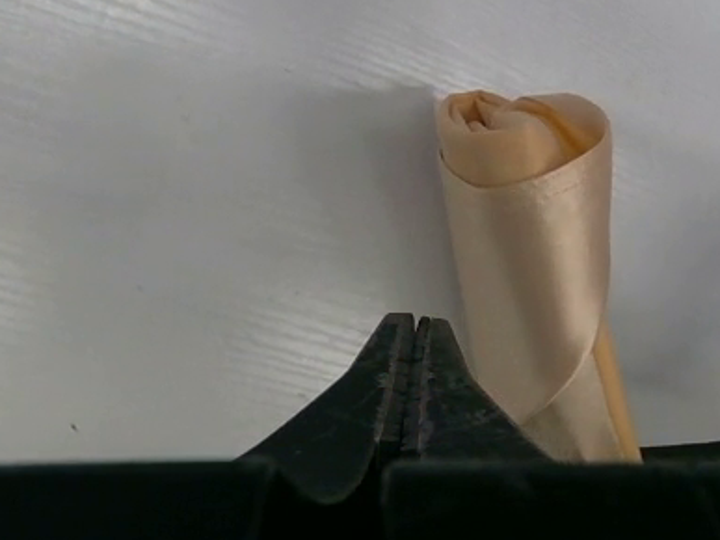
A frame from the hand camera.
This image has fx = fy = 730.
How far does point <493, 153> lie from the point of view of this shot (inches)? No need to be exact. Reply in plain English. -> 7 inches.
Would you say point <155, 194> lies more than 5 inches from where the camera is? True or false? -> True.
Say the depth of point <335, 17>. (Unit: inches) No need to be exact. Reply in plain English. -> The depth is 10 inches.
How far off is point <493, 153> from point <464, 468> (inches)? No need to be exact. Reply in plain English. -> 6 inches
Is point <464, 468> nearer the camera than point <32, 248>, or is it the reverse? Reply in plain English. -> That would be point <464, 468>.
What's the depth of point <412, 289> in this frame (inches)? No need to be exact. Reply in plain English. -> That's 12 inches.
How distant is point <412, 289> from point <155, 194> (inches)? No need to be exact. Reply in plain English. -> Close to 4 inches.
